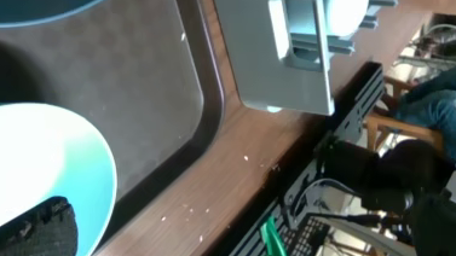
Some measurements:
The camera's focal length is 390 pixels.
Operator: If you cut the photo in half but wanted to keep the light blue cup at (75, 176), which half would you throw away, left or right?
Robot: Right
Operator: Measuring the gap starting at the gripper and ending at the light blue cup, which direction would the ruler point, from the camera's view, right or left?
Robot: Left
